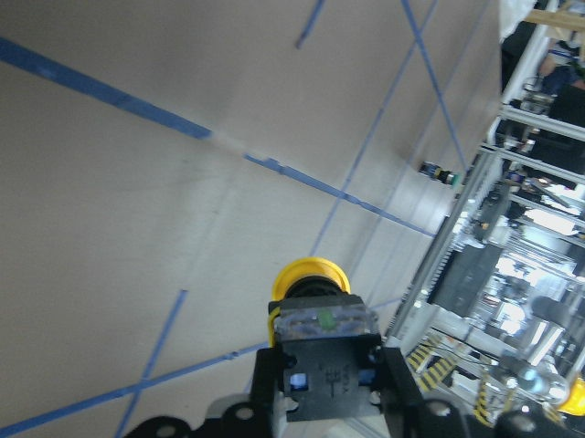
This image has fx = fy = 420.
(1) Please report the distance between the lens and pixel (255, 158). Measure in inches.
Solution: 15.5
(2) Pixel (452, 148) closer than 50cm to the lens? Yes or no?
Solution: no
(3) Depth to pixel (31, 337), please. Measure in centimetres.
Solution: 27.5
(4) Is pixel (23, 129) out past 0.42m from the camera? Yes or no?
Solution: no
